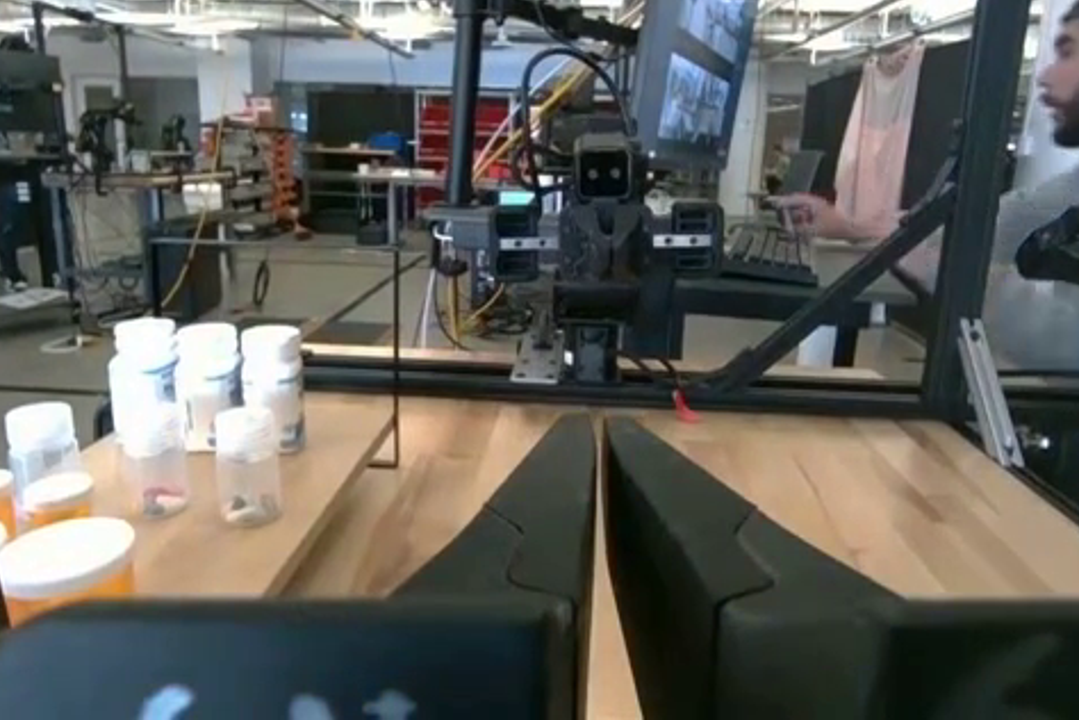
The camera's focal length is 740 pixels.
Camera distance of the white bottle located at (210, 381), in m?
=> 0.487 m
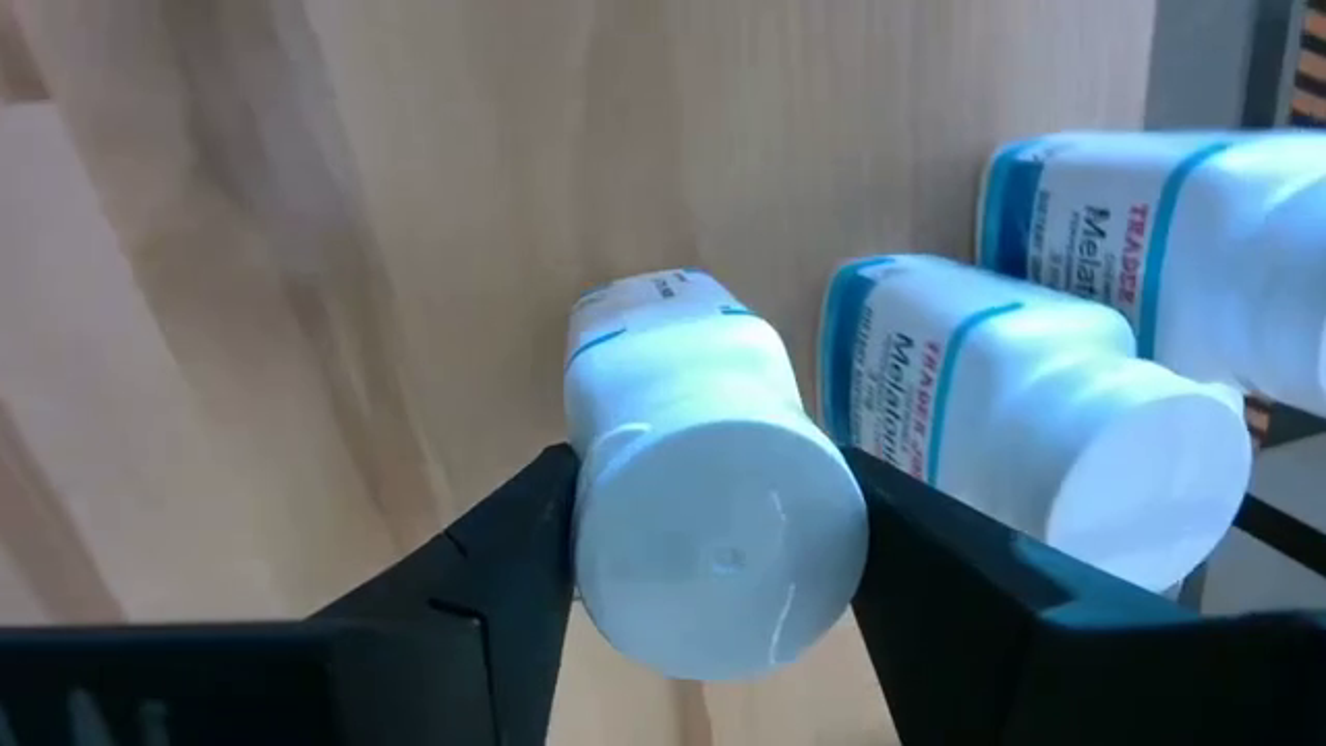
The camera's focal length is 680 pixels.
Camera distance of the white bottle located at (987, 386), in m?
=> 0.116 m
